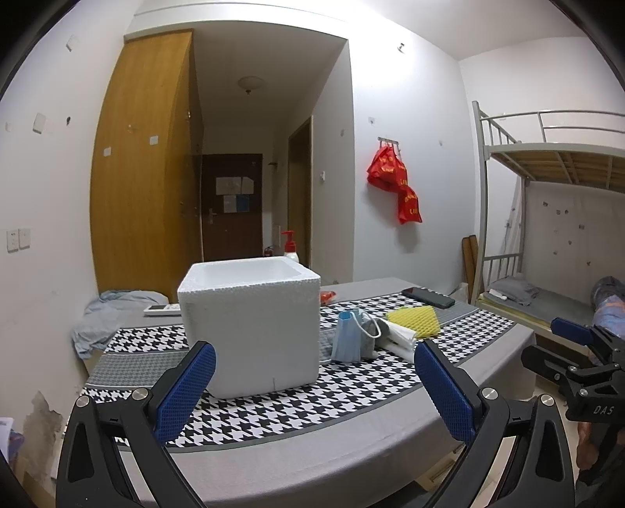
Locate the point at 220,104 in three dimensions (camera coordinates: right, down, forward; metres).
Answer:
(-1.277, -2.285, 2.515)

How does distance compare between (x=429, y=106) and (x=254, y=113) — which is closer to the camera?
(x=429, y=106)

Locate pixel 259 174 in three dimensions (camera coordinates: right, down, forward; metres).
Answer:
(-0.940, -1.651, 3.785)

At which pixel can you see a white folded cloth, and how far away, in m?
(398, 338), 0.406 m

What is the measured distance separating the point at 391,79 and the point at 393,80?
0.099 ft

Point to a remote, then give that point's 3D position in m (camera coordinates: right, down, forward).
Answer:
(161, 309), at (-0.402, 0.099, 0.537)

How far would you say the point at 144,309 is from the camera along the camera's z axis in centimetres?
56.7

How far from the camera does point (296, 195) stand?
2.978m

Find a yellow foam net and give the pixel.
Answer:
(416,320)

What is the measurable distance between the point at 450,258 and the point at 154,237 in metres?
2.533

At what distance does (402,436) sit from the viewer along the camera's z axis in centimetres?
22.1

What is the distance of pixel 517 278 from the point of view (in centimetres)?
150.7

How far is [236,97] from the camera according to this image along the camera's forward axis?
2.367 metres

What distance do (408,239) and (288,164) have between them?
1926 millimetres

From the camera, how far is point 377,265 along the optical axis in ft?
5.884

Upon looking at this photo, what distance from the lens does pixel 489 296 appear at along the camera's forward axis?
4.421ft

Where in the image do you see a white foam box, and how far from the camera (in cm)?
[249,328], 28.1 cm

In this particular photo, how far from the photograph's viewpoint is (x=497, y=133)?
156.1 centimetres

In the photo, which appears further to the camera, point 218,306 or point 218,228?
point 218,228

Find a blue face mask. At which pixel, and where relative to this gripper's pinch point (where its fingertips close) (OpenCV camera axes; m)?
(347, 338), offset (0.052, 0.068, 0.232)

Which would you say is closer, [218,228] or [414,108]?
[414,108]

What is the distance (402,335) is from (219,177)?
396.4 centimetres
